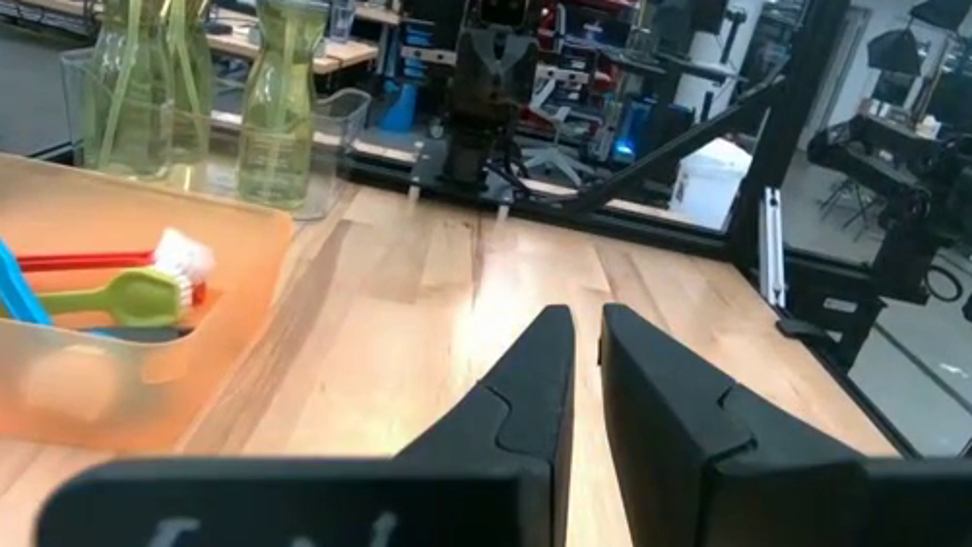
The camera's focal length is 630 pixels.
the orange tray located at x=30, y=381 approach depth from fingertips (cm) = 14.1
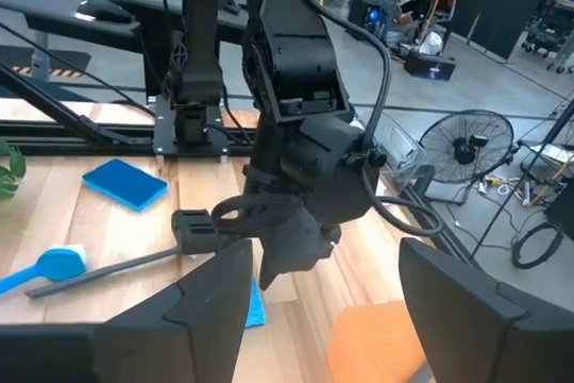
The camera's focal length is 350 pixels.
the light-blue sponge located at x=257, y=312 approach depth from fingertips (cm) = 22.4
